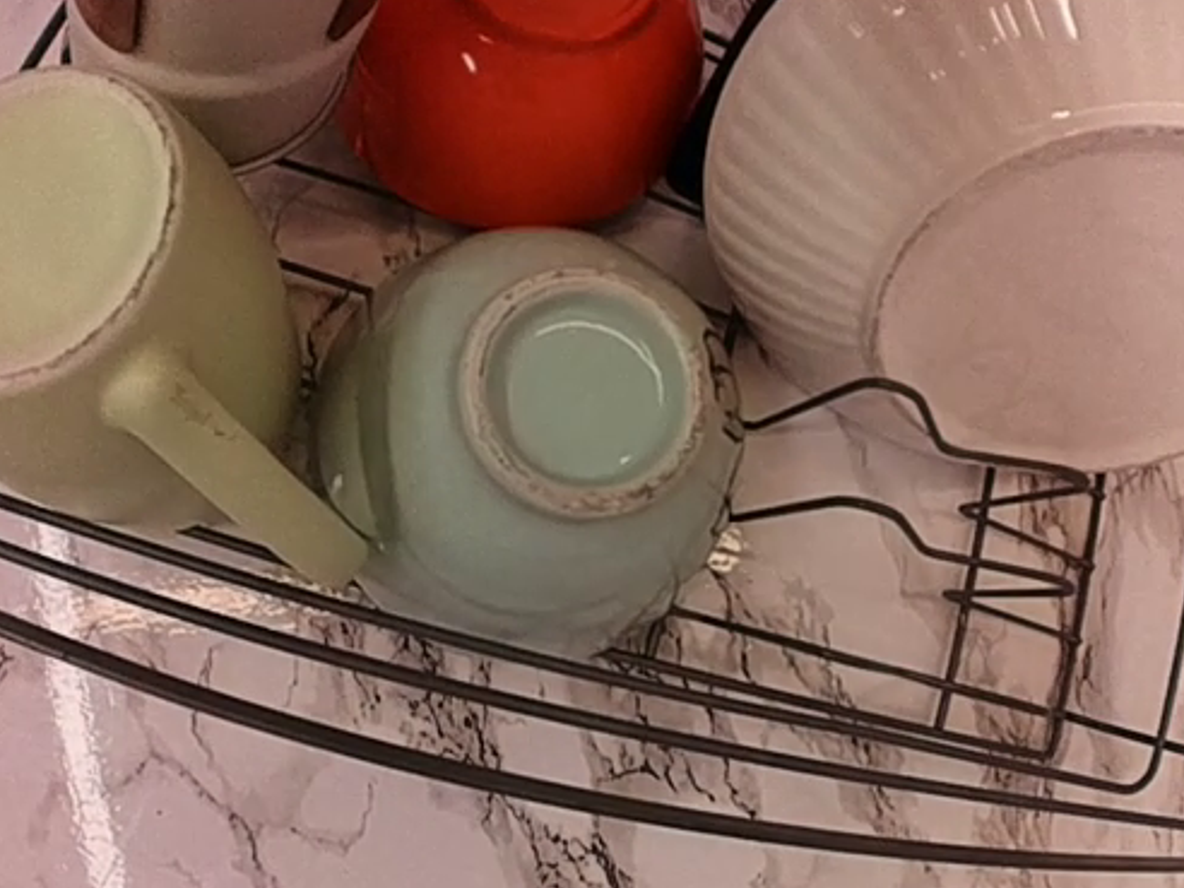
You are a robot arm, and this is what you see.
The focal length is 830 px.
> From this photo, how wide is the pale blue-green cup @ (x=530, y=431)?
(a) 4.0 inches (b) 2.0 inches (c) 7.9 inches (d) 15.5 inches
a
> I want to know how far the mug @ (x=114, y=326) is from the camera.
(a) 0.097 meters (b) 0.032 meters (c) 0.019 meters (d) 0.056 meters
a
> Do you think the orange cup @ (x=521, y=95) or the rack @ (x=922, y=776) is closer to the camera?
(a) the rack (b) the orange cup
b
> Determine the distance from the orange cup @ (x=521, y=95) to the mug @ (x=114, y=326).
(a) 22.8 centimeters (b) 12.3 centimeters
b
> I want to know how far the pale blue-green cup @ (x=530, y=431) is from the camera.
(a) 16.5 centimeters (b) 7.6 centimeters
a
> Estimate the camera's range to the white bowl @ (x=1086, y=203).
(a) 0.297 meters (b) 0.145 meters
b
